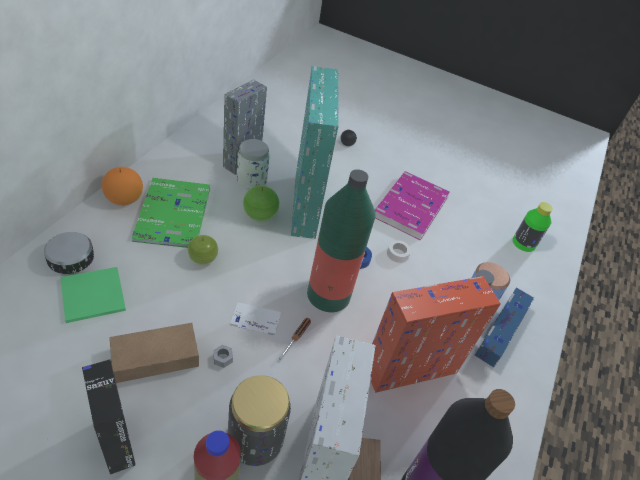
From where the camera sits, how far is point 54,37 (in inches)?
36.60

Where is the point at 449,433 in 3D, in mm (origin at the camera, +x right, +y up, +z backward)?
(160, -239, -683)

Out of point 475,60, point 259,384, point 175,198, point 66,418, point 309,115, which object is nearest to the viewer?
point 259,384

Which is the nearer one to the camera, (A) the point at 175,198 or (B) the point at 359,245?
(B) the point at 359,245

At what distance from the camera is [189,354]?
929mm

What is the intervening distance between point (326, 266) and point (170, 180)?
472 millimetres

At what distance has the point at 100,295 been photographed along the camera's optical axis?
1017mm

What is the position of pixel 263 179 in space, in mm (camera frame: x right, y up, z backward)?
(-130, 139, -1272)

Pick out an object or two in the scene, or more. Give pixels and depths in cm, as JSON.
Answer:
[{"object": "tile", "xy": [92, 294], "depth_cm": 101.6}]

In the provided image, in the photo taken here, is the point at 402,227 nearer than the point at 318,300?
No

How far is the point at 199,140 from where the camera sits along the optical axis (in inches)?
54.34

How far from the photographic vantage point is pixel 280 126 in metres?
1.47

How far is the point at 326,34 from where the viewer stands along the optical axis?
6.119ft

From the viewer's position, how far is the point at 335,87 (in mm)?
1080

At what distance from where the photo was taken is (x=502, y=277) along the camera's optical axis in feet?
3.41

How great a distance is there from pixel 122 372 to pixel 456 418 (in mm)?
533

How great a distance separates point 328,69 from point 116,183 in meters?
0.49

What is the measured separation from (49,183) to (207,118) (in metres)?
0.49
